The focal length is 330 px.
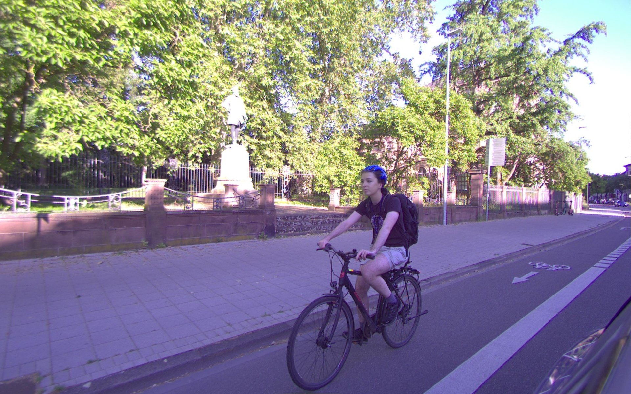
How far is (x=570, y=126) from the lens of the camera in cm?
2672

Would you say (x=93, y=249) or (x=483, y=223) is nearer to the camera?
(x=93, y=249)

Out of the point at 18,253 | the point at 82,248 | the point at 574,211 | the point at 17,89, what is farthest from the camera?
the point at 574,211

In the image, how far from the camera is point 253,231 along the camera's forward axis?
8.81 metres

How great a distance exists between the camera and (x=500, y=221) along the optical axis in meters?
17.2

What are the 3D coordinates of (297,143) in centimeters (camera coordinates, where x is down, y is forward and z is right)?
(-408, 2785, -114)

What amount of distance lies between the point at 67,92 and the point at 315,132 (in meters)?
31.8

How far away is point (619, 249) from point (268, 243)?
10.5 m

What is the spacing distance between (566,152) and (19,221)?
33.9 meters

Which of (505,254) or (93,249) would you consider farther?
(505,254)

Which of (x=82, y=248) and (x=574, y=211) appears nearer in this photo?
(x=82, y=248)

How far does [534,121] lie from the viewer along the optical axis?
79.1 ft

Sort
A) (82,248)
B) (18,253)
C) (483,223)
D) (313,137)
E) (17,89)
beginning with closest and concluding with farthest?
(18,253), (82,248), (17,89), (483,223), (313,137)

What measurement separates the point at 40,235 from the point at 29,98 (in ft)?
7.86

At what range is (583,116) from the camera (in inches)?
1102

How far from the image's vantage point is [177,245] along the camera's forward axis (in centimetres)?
749

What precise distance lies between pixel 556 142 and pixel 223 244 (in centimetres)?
2970

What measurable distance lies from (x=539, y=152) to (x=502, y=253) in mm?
27227

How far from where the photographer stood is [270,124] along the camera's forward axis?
23474 millimetres

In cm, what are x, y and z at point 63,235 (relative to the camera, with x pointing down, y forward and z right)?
(78, 617, -469)

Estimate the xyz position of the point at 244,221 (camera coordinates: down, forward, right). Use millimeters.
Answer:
(720, 8631, -1784)

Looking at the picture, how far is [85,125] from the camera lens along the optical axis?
5.84m

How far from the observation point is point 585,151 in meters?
28.5
